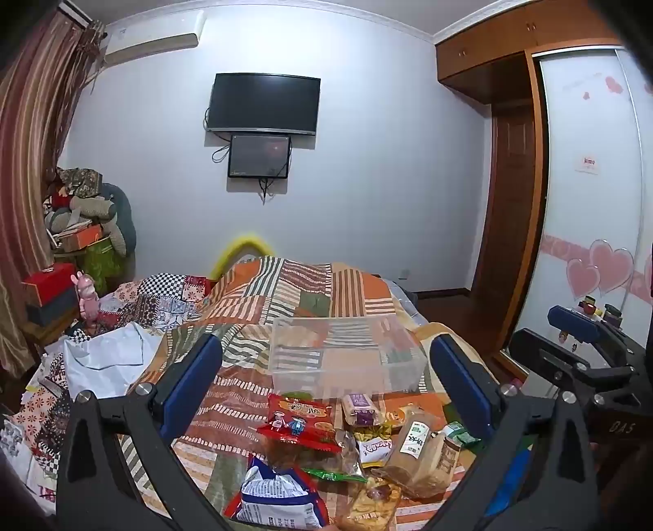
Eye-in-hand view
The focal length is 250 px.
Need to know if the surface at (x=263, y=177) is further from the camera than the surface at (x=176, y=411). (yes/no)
yes

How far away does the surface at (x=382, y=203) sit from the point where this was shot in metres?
1.86 metres

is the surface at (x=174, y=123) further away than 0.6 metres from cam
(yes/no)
yes

